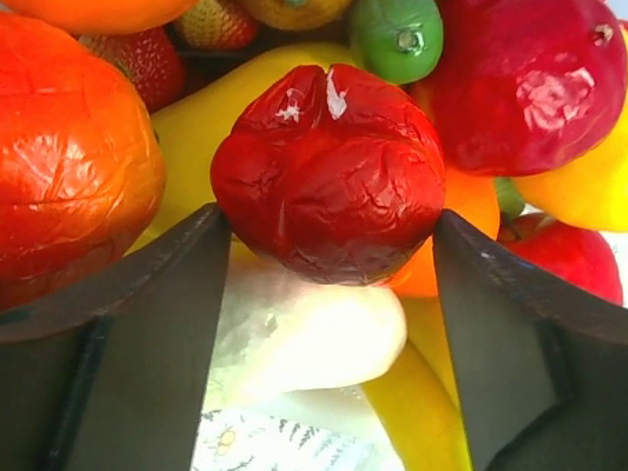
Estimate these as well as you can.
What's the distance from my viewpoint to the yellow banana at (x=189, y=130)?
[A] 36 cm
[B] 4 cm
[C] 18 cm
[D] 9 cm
C

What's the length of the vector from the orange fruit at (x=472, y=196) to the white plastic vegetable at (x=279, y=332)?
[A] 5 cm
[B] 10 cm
B

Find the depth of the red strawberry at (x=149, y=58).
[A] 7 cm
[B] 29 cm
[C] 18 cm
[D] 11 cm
C

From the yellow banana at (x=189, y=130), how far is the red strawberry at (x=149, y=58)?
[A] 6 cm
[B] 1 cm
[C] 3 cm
C

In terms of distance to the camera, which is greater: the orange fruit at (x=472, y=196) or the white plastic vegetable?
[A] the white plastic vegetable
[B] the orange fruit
B

